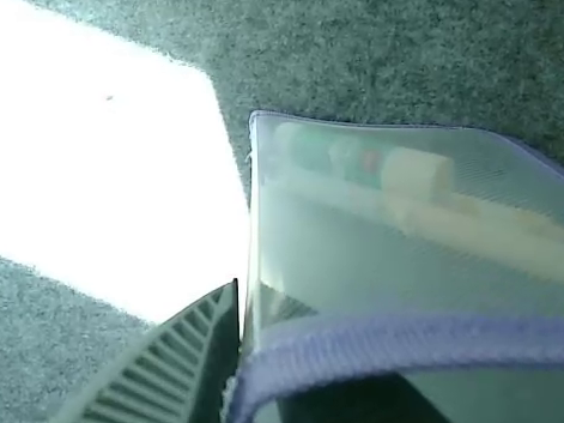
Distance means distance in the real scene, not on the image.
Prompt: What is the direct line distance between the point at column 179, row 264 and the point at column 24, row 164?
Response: 3.9 inches or so.

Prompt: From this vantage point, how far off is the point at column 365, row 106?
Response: Estimated at 11.3 inches.

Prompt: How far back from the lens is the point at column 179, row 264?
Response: 11.1 inches, roughly.

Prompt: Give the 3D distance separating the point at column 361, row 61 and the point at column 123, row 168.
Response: Close to 5.4 inches.

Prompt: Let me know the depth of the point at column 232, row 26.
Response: About 11.5 inches.

